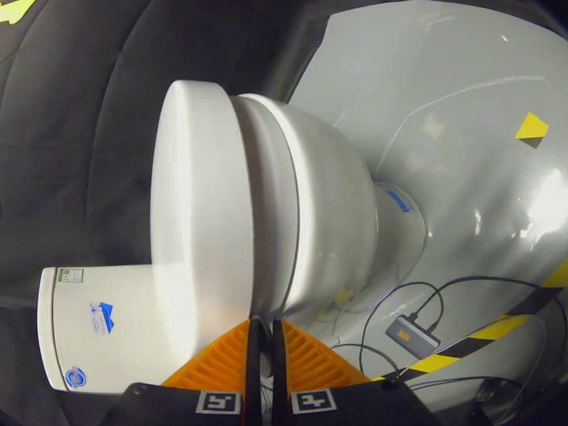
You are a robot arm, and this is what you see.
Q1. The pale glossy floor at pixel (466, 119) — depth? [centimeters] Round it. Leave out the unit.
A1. 35

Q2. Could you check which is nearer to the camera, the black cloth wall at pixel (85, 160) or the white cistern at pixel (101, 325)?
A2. white cistern

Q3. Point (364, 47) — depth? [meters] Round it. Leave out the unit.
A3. 0.54

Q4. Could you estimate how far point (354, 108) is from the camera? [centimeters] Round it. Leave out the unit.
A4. 58

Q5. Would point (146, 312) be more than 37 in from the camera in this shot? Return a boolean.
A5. False

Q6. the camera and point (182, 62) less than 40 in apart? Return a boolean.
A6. True

